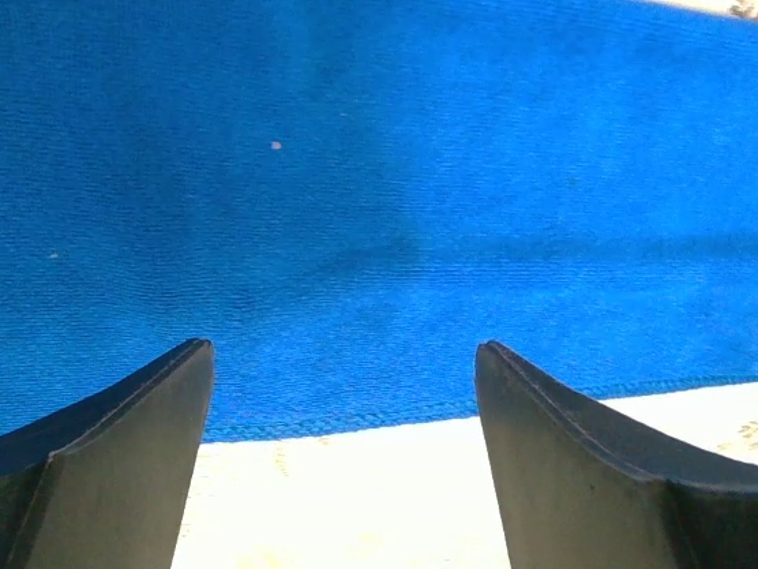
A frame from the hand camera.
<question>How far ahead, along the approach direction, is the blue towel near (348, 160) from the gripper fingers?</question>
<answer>4.9 cm</answer>
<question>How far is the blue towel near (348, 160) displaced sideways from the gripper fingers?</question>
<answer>0.1 cm to the right</answer>
